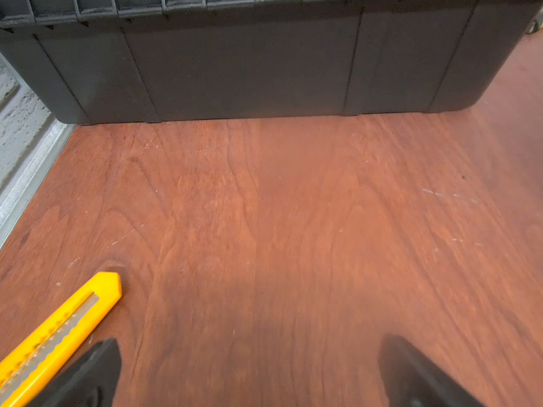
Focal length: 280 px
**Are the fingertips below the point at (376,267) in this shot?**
yes

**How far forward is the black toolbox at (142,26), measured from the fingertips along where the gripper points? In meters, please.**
~0.162 m

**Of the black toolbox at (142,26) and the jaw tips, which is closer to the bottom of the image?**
the jaw tips

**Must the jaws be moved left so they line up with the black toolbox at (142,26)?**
yes

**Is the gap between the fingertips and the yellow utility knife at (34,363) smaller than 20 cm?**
yes

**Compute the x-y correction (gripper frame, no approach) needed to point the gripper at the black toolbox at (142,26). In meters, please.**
left by 0.077 m and up by 0.095 m

